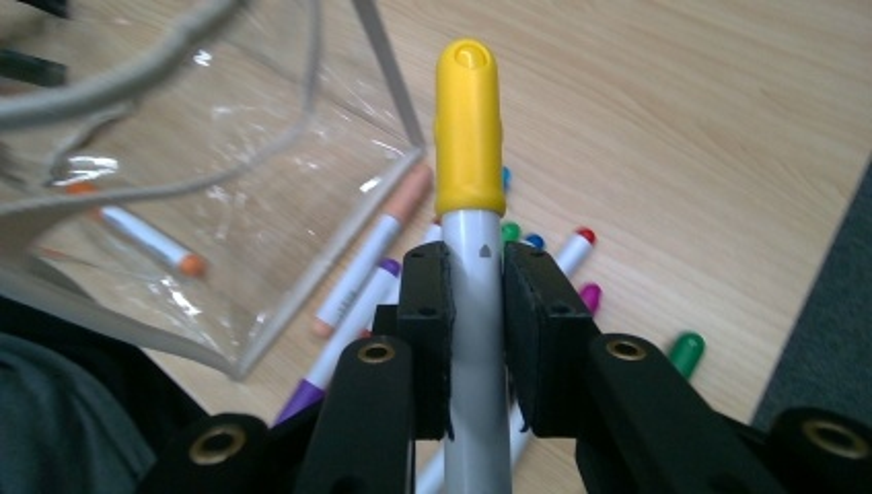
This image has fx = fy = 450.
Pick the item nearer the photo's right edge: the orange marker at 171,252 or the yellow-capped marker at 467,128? the yellow-capped marker
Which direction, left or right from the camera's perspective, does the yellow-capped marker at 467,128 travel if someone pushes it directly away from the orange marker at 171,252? right
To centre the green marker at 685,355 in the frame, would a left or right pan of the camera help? right
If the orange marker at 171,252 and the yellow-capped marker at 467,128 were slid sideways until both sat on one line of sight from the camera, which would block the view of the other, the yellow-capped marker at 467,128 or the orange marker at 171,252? the yellow-capped marker
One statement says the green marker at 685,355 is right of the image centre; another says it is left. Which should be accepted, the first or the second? the first
